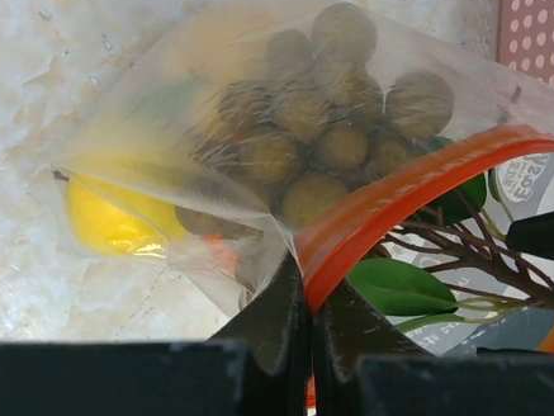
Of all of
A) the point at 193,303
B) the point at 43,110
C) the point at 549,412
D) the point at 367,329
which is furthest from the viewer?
the point at 193,303

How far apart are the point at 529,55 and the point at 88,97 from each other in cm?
30.0

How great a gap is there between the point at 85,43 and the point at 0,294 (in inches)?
6.77

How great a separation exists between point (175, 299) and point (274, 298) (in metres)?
0.267

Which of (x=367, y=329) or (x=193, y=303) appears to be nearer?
(x=367, y=329)

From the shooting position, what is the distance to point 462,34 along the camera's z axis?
0.365m

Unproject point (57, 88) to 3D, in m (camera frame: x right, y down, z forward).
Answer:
(-0.139, -0.076, 0.321)

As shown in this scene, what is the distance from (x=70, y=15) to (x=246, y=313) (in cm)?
28.9

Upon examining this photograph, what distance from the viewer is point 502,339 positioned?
0.414 meters

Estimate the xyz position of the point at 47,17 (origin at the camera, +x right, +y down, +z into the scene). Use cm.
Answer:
(-14.3, -11.9, 31.3)

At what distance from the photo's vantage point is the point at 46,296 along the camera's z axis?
1.116 feet

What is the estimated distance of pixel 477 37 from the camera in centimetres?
36.8

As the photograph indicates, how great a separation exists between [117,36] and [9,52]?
65mm

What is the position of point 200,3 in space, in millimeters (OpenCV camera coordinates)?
(-50, -136, 328)

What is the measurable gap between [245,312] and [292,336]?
15mm

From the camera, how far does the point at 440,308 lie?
195 mm

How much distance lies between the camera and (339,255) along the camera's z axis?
111mm

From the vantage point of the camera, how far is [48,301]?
13.43 inches

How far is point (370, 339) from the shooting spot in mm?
82

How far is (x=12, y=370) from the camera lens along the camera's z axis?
0.035 m

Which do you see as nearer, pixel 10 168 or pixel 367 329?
pixel 367 329

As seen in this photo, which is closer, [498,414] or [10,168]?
[498,414]

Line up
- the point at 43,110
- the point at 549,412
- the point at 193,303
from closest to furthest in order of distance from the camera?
the point at 549,412 < the point at 43,110 < the point at 193,303
